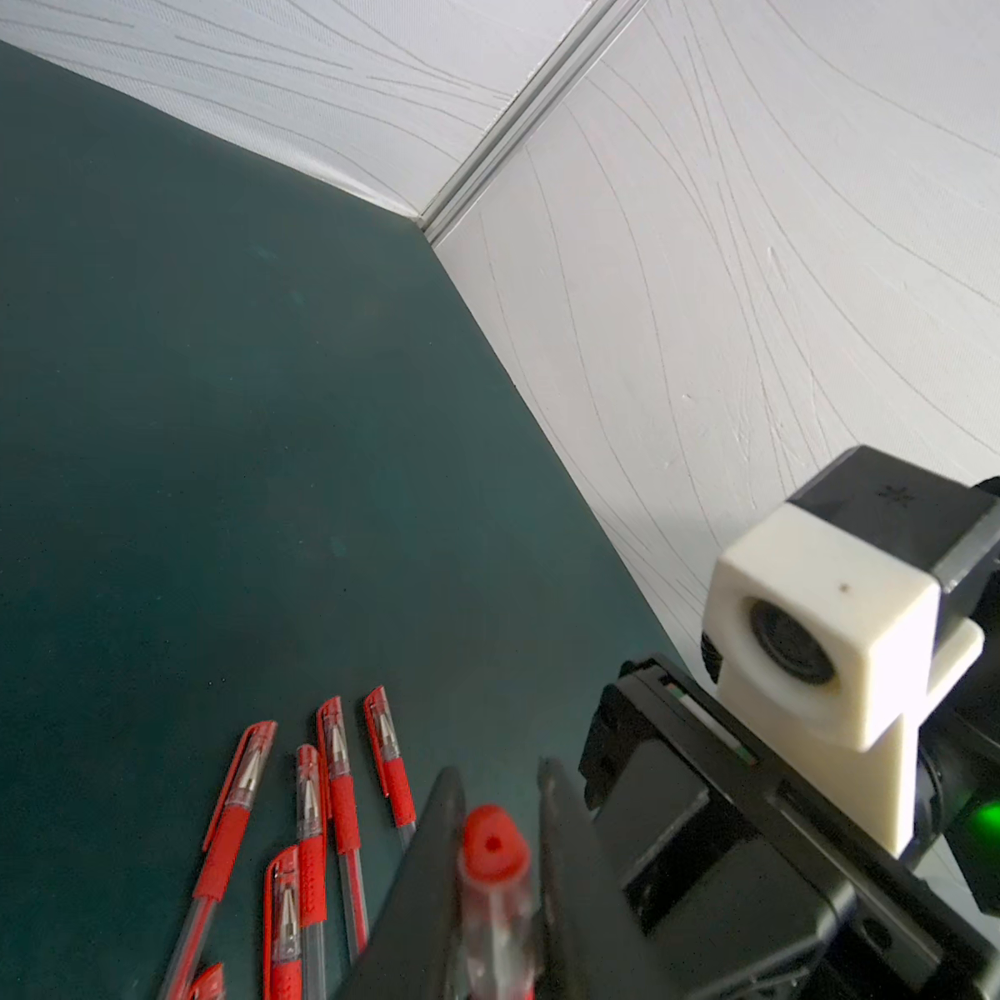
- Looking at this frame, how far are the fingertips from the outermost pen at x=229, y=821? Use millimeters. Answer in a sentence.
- The outermost pen at x=229, y=821 is 179 mm away.
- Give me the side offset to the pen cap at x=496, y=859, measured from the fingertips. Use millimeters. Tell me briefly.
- From here, 1 mm left.
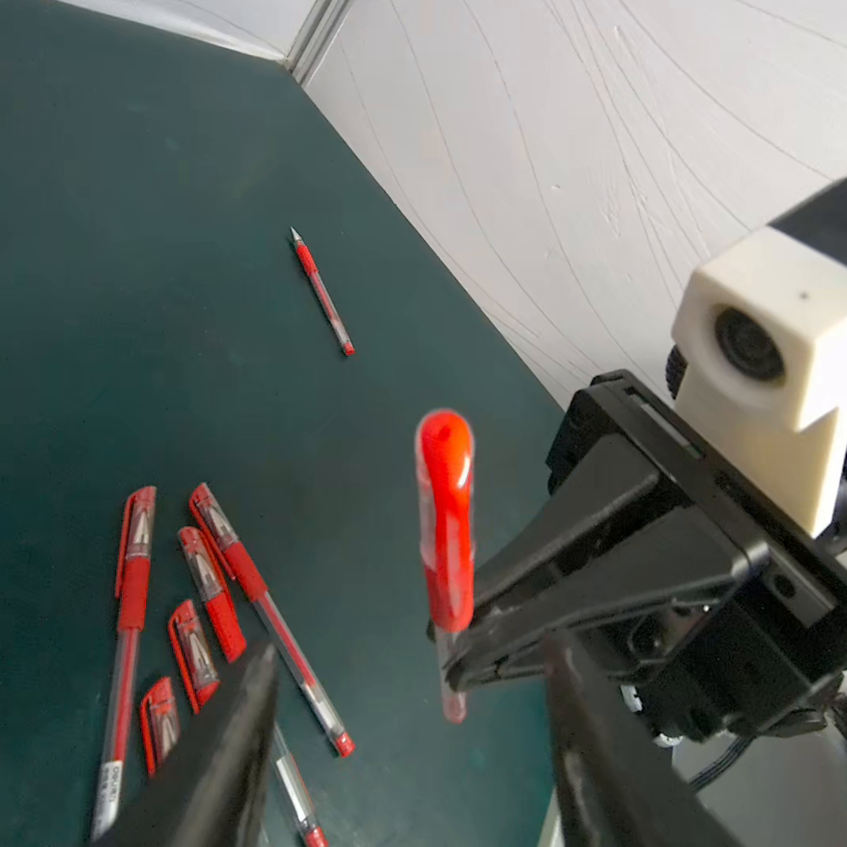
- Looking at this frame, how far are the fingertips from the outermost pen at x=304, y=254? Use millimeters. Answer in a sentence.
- The outermost pen at x=304, y=254 is 421 mm away.
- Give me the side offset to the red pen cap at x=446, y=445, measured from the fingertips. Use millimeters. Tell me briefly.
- From here, 6 mm right.
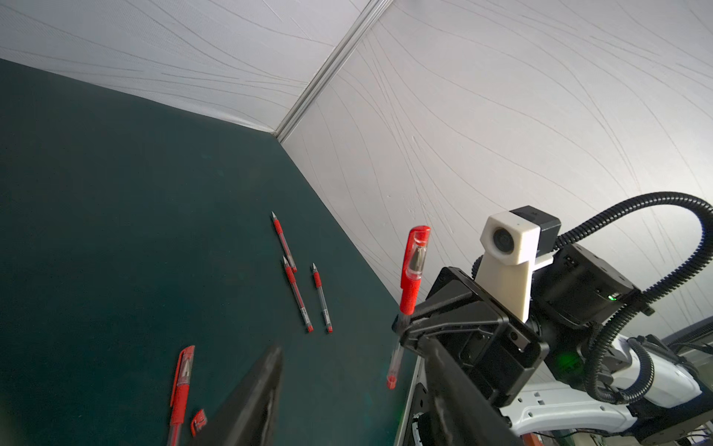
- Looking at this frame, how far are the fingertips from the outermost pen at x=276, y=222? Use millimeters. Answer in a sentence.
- The outermost pen at x=276, y=222 is 438 mm away.
